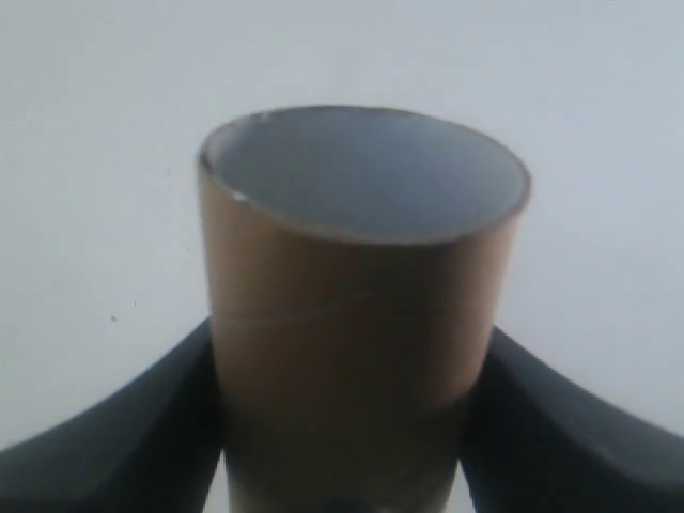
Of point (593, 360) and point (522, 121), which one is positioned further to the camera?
point (593, 360)

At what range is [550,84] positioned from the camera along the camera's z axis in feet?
1.407

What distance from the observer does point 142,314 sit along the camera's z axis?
59.3 centimetres

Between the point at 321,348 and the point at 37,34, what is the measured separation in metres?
0.500

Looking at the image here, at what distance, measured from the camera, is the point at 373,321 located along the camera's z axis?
0.082m

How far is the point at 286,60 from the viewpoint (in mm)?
453

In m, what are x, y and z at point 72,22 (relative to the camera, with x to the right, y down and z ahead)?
(-0.231, -0.181, 0.459)

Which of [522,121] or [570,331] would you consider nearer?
[522,121]

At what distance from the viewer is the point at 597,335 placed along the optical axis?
0.478 meters

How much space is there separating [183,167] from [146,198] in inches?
2.51

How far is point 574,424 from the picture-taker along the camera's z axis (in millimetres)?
76

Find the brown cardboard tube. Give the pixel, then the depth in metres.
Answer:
[358,322], 0.082 metres

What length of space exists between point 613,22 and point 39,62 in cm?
48.5

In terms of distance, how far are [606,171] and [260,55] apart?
0.307 m

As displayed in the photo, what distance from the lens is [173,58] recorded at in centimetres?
46.5

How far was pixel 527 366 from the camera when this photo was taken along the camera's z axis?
9.5cm

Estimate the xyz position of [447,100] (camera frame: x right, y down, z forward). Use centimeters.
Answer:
(9.1, -11.2, 44.8)

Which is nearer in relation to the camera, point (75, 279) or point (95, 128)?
point (95, 128)
